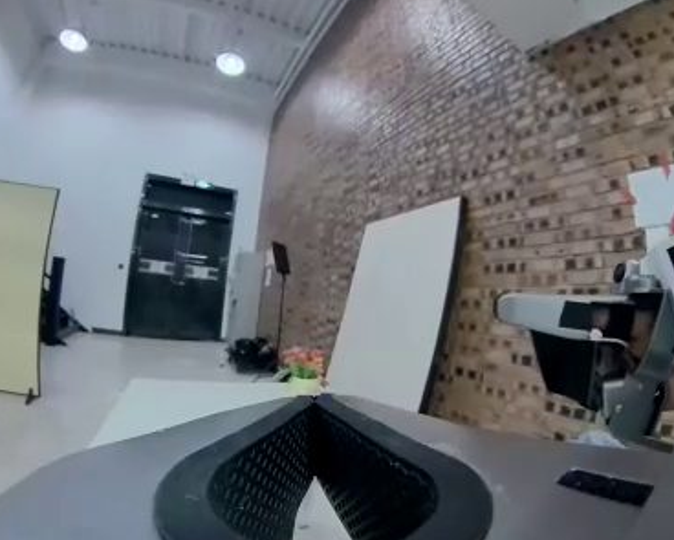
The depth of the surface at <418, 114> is 1.87 meters.
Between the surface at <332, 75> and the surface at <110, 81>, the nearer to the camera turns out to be the surface at <332, 75>.
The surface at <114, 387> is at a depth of 2.20 meters.
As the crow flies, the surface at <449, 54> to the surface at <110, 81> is 6.47 meters.
